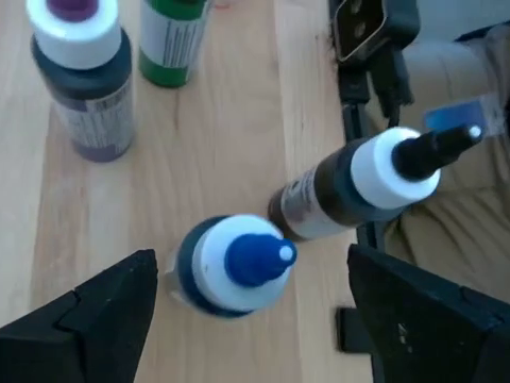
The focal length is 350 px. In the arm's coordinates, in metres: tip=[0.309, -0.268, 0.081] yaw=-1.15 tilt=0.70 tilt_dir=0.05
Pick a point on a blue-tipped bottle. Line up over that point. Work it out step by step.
Blue-tipped bottle: at (232, 262)
Where the gripper would land: (250, 255)
Error right in the image ≈ -0.011 m
Error up in the image ≈ -0.004 m
Image right, in the arm's axes = (cos(yaw), sin(yaw)) = (cos(-1.15), sin(-1.15)) = (0.408, -0.913)
Image up, in the arm's axes = (-sin(yaw), cos(yaw)) = (0.913, 0.408)
Move = error right × image right + error up × image up = -0.011 × (0.408, -0.913) + (-0.004) × (0.913, 0.408) = (-0.008, 0.008) m
Goal = tip + move = (0.309, -0.268) + (-0.008, 0.008) = (0.301, -0.260) m
Length of the move = √((-0.008)² + 0.008²) = 0.011 m
Lined up before the move (within 0.02 m)? 0.011 < 0.02, so yes
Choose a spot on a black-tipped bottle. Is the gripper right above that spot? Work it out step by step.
Black-tipped bottle: at (359, 185)
Where the gripper would land: (250, 255)
Error right in the image ≈ 0.044 m
Error up in the image ≈ 0.026 m
Image right, in the arm's axes = (cos(yaw), sin(yaw)) = (cos(-1.15), sin(-1.15)) = (0.408, -0.913)
Image up, in the arm's axes = (-sin(yaw), cos(yaw)) = (0.913, 0.408)
Move = error right × image right + error up × image up = 0.044 × (0.408, -0.913) + 0.026 × (0.913, 0.408) = (0.042, -0.030) m
Goal = tip + move = (0.309, -0.268) + (0.042, -0.030) = (0.351, -0.298) m
Length of the move = √(0.042² + (-0.030)²) = 0.052 m
Lined up (within 0.02 m)? 0.052 ≥ 0.02, so no
